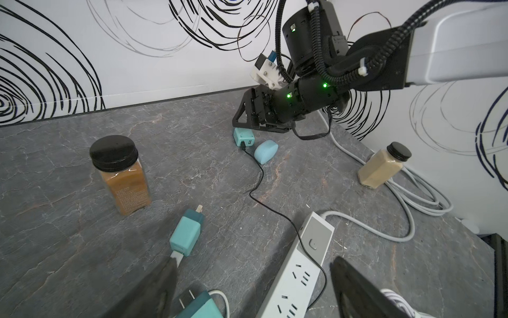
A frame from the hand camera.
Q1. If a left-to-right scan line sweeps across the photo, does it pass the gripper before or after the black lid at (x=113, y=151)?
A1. after

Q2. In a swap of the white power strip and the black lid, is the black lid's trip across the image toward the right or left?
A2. right

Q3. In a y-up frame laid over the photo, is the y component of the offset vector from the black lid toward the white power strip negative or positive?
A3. negative

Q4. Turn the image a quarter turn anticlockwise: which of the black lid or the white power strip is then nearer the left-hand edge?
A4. the black lid

